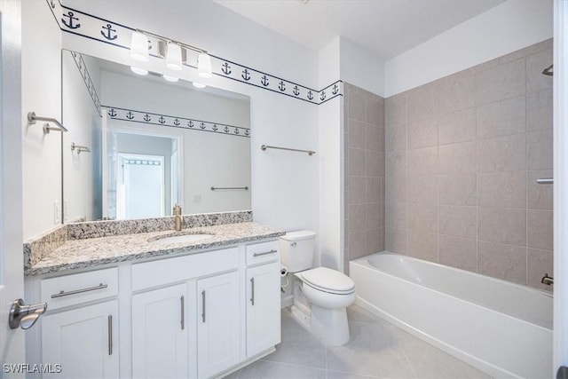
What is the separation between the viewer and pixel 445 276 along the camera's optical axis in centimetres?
213

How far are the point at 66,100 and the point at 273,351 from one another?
206 centimetres

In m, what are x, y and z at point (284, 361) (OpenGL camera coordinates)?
(0.00, -1.18, -1.52)

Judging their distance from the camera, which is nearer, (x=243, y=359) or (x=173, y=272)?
(x=173, y=272)

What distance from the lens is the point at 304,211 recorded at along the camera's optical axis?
2316 millimetres

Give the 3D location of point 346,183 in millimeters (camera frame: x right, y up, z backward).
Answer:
(645, 64, -2295)

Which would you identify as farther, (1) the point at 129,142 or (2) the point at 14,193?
(1) the point at 129,142

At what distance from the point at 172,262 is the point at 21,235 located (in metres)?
0.62

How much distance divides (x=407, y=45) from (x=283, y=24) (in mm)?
1348

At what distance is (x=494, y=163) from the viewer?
186cm

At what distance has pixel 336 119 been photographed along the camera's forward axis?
2260 mm

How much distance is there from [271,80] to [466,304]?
234cm

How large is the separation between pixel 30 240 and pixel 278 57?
2.16m

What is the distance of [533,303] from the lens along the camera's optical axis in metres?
1.62

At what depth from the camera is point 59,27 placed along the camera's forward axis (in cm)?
124

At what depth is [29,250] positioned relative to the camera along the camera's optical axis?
82 cm

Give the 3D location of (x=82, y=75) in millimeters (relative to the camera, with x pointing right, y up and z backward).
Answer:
(-1217, 688, -1347)

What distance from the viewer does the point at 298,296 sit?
2141 millimetres

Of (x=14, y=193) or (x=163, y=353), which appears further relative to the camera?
(x=163, y=353)

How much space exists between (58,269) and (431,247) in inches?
109

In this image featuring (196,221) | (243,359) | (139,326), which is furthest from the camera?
(196,221)

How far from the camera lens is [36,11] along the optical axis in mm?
982

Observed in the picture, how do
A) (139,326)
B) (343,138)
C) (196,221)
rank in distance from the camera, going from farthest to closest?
(343,138) > (196,221) > (139,326)
